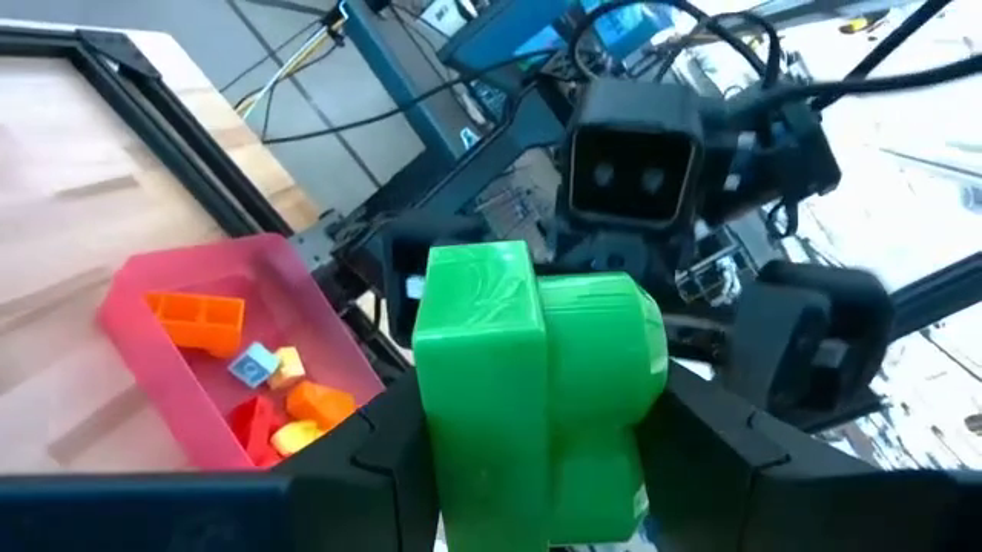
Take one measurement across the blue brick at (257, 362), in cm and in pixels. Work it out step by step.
True span: about 3.8 cm
Endpoints: (241, 379), (269, 351)
Apparent span = sqrt((269 - 241)^2 + (379 - 351)^2) = 40 px
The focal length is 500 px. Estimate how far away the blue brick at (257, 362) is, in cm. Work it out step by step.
Distance from the camera = focal length * true span / apparent span = 500 * 3.8 / 40 = 47.5 cm
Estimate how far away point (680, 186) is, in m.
0.19
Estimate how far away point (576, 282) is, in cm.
8.3
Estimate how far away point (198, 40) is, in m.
2.14
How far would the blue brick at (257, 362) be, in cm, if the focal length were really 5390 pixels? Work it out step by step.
Distance from the camera = focal length * true span / apparent span = 5390 * 3.8 / 40 = 512.0 cm
